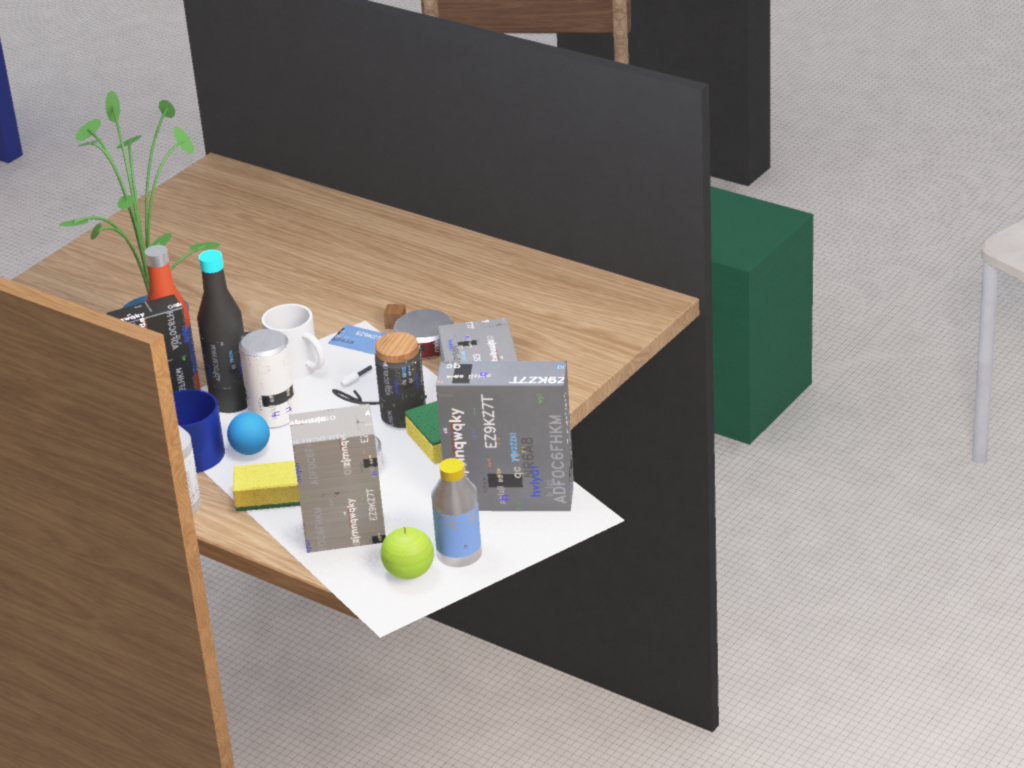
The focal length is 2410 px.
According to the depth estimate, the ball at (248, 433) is 3.15m from the camera.
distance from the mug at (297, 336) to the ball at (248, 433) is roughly 0.20m
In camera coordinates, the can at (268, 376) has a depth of 3.19m.
